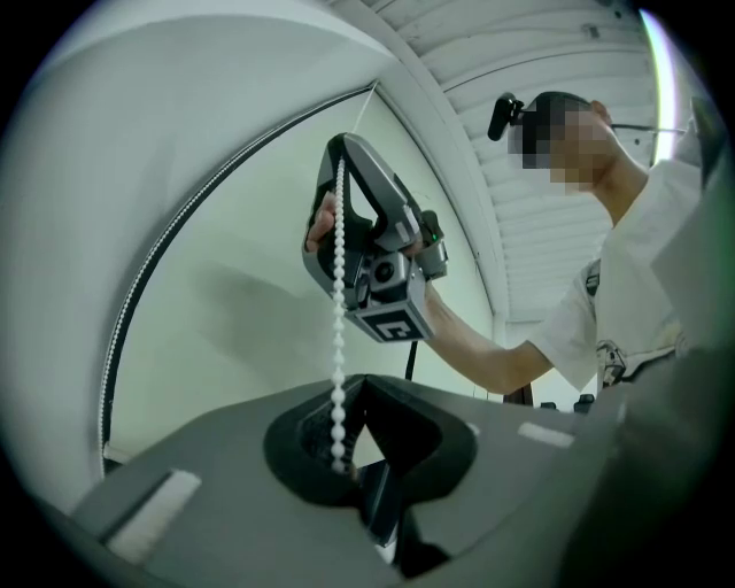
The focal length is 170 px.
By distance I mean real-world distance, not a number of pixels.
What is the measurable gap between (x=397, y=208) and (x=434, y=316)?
0.458 ft

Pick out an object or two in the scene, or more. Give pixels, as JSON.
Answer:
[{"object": "bead chain", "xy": [339, 346]}]

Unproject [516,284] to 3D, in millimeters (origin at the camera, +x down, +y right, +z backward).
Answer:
(-124, 2148, -2027)

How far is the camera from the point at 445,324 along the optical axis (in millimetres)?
217

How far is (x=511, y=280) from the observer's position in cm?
201.7

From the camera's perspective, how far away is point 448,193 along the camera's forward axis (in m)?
1.081

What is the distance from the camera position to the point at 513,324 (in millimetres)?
2652

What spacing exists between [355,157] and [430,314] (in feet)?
0.600

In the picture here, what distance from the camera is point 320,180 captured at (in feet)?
0.438

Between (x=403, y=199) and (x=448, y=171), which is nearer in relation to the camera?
(x=403, y=199)

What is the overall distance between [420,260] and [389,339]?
0.267ft

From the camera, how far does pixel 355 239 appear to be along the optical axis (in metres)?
0.168

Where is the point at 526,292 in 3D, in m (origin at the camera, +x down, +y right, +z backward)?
(-0.009, 2.411, -2.060)

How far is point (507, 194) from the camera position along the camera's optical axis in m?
1.154

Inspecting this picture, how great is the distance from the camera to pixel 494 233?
1427 millimetres

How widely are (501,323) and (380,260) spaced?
3.293 metres
